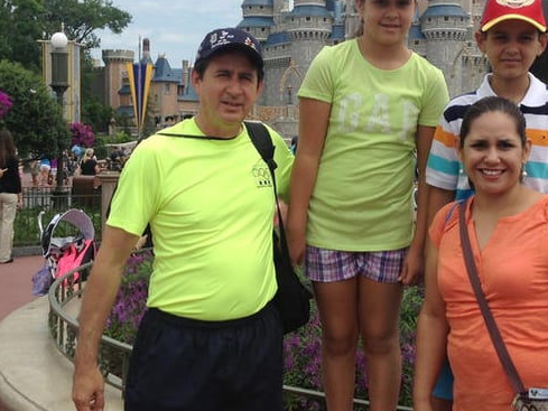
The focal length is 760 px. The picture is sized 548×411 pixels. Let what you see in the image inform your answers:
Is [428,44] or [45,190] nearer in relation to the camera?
[45,190]

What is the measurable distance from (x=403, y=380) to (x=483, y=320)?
1543 millimetres

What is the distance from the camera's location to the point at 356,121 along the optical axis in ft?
7.97

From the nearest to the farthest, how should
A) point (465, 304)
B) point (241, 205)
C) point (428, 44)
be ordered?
point (465, 304) < point (241, 205) < point (428, 44)

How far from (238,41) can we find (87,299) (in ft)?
2.82

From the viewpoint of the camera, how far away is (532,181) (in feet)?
7.21

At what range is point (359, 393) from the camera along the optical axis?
3353mm

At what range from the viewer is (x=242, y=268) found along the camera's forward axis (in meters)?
2.20

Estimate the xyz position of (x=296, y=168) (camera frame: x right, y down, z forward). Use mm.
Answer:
(75, -123, 2502)

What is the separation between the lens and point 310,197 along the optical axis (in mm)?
2524

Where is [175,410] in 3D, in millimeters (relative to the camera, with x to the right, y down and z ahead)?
(-272, 566, 2134)

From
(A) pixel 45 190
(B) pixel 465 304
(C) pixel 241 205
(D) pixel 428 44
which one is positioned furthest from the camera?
(D) pixel 428 44

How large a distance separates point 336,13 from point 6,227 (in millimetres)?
50079

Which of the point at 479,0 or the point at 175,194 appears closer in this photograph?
the point at 175,194

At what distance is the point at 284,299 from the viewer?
2416 mm

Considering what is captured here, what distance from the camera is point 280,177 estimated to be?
8.31ft

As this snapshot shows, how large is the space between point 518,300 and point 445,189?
612 mm

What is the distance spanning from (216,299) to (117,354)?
77.2 inches

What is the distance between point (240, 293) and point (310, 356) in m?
1.60

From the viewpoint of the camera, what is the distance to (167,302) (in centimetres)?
219

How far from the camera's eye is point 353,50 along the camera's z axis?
250 centimetres

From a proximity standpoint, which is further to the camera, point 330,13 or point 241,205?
point 330,13

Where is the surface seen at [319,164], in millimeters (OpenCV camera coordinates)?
(153, -138, 2506)
